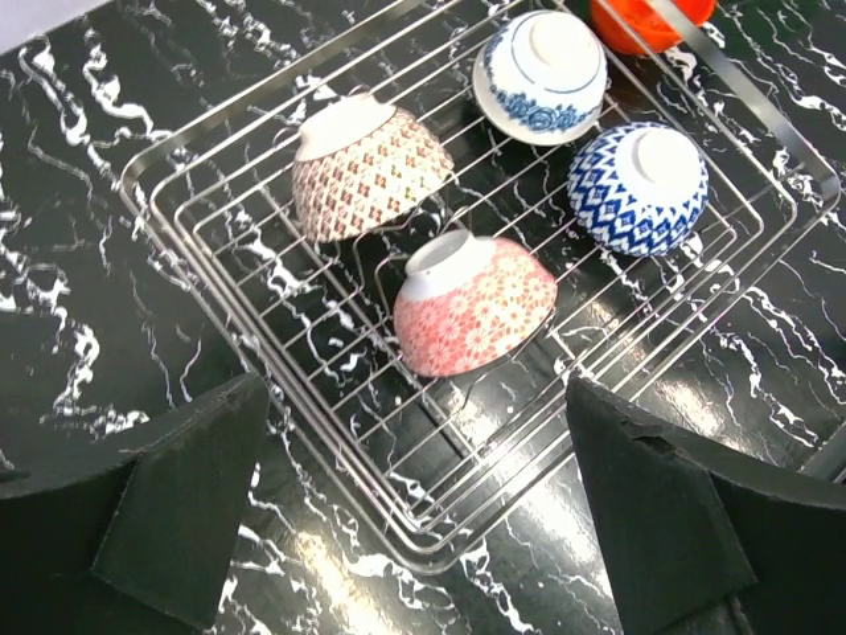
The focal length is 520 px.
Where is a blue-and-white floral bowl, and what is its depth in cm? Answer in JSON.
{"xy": [542, 72], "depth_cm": 40.1}
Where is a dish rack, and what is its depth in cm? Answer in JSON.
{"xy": [432, 459], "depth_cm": 40.1}
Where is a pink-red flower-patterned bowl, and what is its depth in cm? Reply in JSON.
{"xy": [473, 294], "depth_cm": 30.5}
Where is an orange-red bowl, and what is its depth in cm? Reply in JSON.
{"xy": [658, 36], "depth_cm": 46.0}
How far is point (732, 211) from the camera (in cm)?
48.0
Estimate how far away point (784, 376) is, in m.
0.448
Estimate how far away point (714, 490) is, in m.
0.077
